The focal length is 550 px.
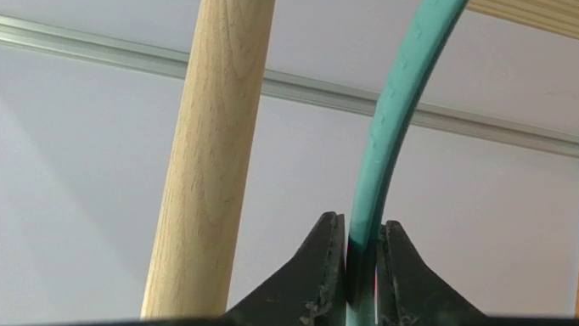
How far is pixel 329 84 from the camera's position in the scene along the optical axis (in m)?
0.765

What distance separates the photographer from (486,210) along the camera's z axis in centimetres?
79.5

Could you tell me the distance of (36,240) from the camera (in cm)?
71.8

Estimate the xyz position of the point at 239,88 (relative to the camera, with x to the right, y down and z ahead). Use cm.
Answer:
(-1.7, -2.7, 20.8)

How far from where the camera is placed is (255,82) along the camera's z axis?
21.4 cm

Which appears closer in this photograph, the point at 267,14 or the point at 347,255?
the point at 347,255

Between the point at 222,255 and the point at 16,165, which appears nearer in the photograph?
the point at 222,255

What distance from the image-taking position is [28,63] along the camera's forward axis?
723 millimetres

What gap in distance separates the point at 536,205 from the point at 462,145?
0.153m

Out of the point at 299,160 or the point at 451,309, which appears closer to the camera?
the point at 451,309

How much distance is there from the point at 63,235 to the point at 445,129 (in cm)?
53.3

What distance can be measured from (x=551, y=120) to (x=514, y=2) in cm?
55.5

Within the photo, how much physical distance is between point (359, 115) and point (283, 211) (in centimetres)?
17.2

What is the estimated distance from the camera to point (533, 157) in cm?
80.9

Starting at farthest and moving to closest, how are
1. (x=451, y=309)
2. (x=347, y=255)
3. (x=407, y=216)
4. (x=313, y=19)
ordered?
(x=407, y=216) > (x=313, y=19) > (x=347, y=255) > (x=451, y=309)

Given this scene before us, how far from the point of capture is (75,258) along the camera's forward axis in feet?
2.369

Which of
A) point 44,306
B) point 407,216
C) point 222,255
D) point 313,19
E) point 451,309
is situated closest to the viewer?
point 451,309

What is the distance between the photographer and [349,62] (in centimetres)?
67.8

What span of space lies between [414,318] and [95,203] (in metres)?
0.696

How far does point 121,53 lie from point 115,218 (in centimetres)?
20.7

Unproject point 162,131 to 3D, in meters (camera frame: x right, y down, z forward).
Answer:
(-0.160, -0.041, 0.739)

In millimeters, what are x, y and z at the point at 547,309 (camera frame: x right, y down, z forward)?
(398, 227, 792)

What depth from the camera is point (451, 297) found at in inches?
3.66
